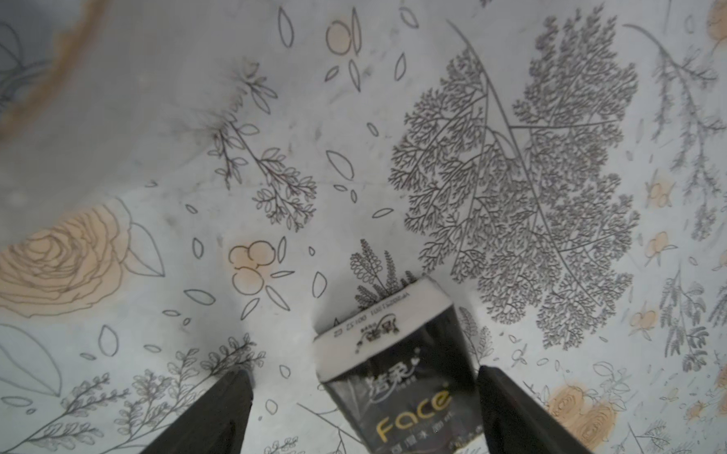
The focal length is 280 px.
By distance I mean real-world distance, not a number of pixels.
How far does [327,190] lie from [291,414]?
8.4 cm

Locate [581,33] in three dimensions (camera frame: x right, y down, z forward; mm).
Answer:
(77, -65, 99)

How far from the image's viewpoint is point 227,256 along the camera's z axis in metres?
0.084

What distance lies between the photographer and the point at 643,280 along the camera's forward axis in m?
0.150

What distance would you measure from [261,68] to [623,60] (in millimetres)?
134

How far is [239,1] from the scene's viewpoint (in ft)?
0.224

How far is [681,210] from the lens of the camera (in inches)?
5.63

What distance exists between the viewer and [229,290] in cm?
8.7

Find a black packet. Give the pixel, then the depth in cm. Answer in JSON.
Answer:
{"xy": [403, 380], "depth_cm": 8.6}

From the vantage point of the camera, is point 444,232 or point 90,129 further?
point 444,232

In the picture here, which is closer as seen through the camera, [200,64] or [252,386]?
[200,64]

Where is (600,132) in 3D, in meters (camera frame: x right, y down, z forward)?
(0.096, -0.036, 0.114)

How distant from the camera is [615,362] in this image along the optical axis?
164mm

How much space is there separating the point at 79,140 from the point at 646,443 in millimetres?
353

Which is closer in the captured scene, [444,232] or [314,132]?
[314,132]

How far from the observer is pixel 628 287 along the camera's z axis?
0.149m

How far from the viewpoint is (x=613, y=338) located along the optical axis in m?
0.157

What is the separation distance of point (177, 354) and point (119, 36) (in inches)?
3.30
